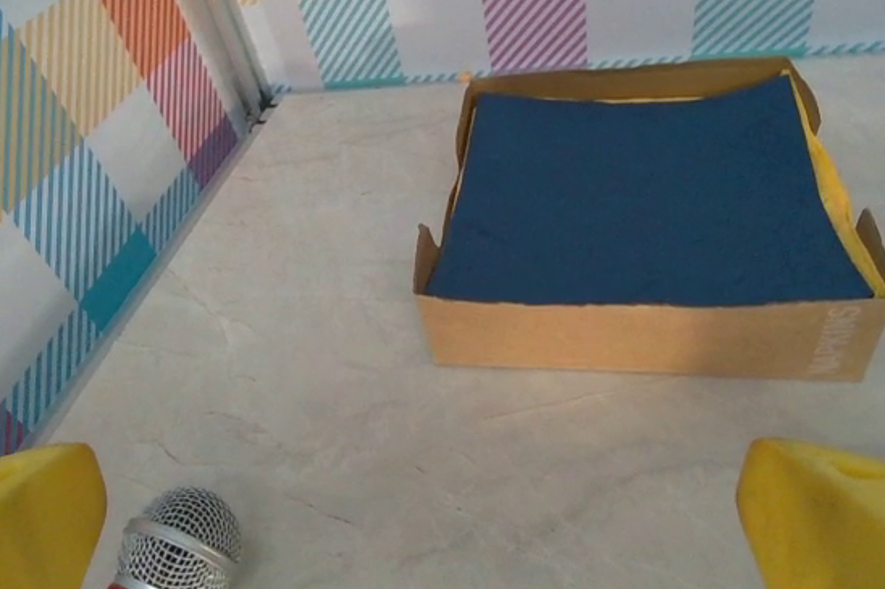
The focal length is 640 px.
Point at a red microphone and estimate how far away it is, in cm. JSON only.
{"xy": [173, 576], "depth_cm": 24.4}
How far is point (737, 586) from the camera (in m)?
0.240
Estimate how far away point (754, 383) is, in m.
0.300
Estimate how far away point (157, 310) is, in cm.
42.7
